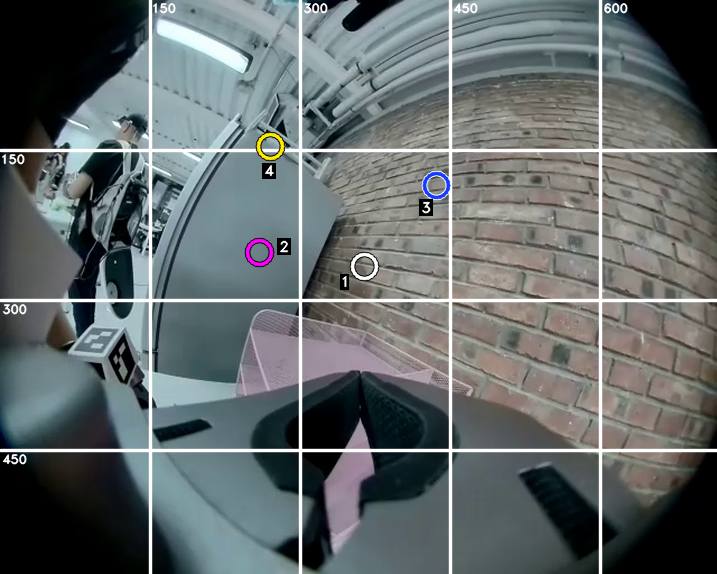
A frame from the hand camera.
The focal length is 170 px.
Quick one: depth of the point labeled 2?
53.3 cm
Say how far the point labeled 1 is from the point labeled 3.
37.1 cm
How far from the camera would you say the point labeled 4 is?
44.8 cm
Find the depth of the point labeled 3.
48.4 cm
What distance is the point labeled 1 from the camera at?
59.7 cm
